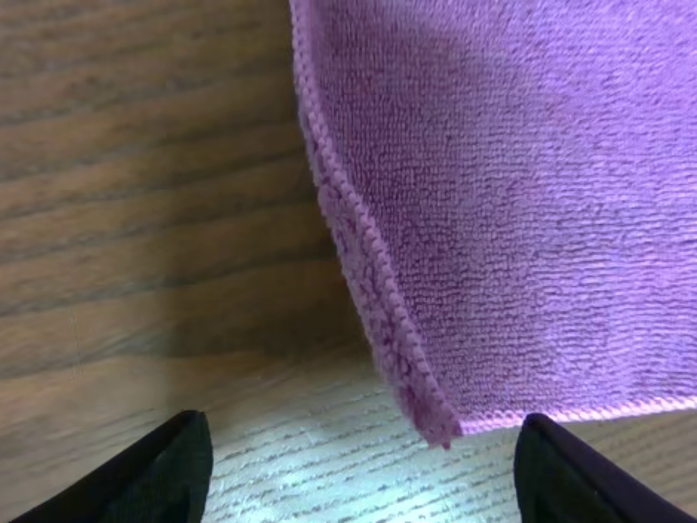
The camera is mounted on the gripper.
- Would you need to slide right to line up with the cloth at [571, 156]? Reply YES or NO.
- YES
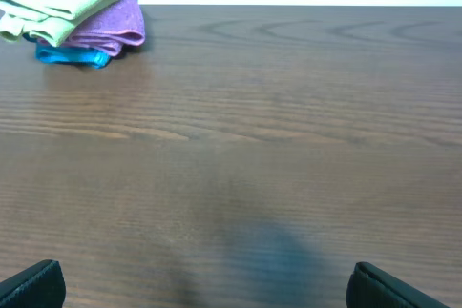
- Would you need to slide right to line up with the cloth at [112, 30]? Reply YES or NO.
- NO
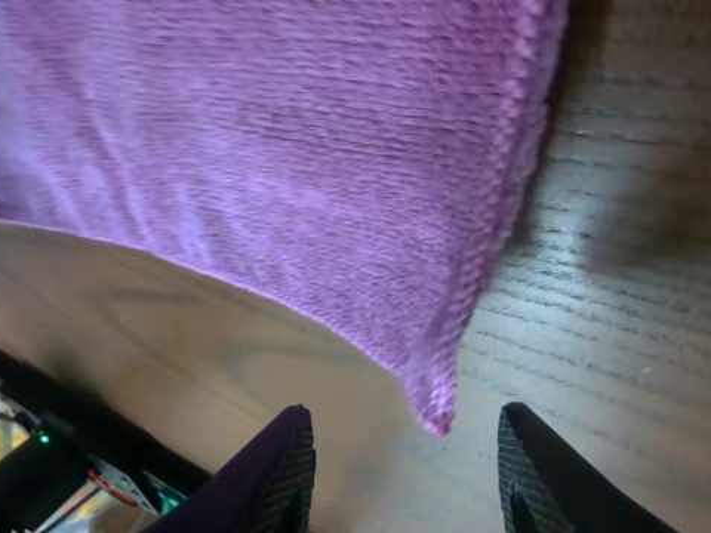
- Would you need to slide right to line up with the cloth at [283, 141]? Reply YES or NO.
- NO
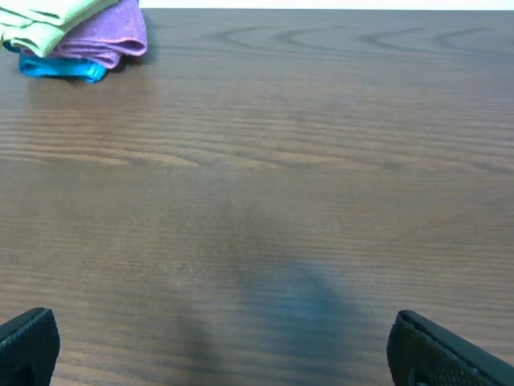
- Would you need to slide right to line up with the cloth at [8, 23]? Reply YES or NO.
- NO
